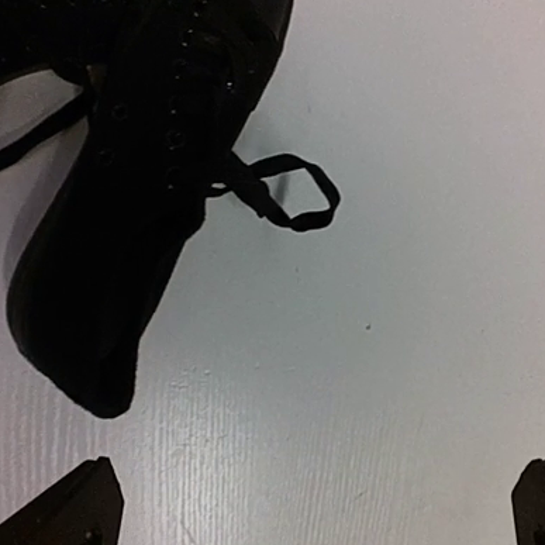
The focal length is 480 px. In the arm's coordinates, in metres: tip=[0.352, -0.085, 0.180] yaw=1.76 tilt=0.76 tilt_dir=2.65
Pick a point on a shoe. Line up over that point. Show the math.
Shoe: at (202, 37)
Going straight down, the gripper lands at: (157, 375)
Error right in the picture ≈ 0.001 m
Error up in the picture ≈ 0.171 m
Picture right, in the arm's axes = (cos(yaw), sin(yaw)) = (cos(1.76), sin(1.76)) = (-0.188, 0.982)
Picture up, in the arm's axes = (-sin(yaw), cos(yaw)) = (-0.982, -0.188)
Move = error right * picture right + error up * picture up = 0.001 * (-0.188, 0.982) + 0.171 * (-0.982, -0.188) = (-0.168, -0.031) m
Goal = tip + move = (0.352, -0.085) + (-0.168, -0.031) = (0.184, -0.116) m
Length of the move = sqrt((-0.168)^2 + (-0.031)^2) = 0.171 m
Lined up before the move (within 0.02 m)? 0.171 >= 0.02, so no
